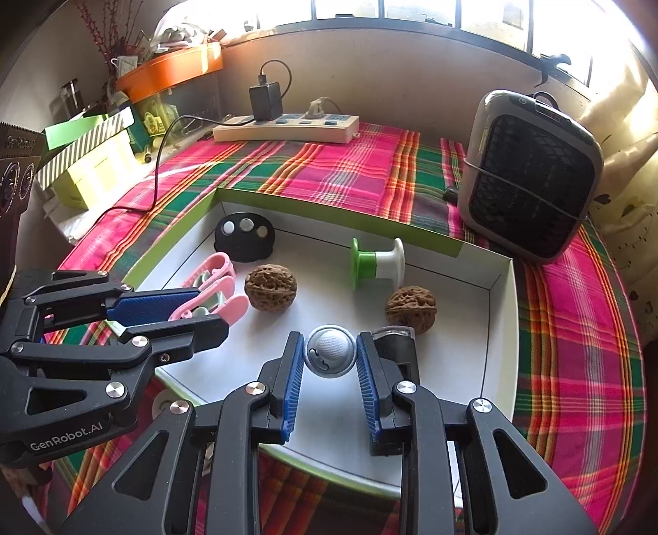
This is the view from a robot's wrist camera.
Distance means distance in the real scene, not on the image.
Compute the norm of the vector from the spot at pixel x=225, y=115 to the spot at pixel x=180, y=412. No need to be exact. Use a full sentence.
The spot at pixel x=180, y=412 lies at a distance from the spot at pixel x=225, y=115 of about 67 cm.
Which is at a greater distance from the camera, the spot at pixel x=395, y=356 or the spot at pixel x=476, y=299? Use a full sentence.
Seen from the camera, of the spot at pixel x=395, y=356 and the spot at pixel x=476, y=299 the further one is the spot at pixel x=476, y=299.
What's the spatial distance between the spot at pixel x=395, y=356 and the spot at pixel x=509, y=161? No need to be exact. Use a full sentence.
A string stretched from the spot at pixel x=395, y=356 to the spot at pixel x=509, y=161 would measure 16 cm.
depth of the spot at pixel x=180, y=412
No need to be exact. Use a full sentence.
The estimated depth of the spot at pixel x=180, y=412 from the camera is 6 cm.
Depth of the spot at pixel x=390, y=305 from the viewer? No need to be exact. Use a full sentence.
The spot at pixel x=390, y=305 lies at roughly 14 cm from the camera.
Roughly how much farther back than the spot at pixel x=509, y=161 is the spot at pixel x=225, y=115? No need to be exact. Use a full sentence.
Taking the spot at pixel x=509, y=161 as the reference, the spot at pixel x=225, y=115 is farther away by 38 cm.
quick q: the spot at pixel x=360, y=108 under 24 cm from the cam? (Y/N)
N
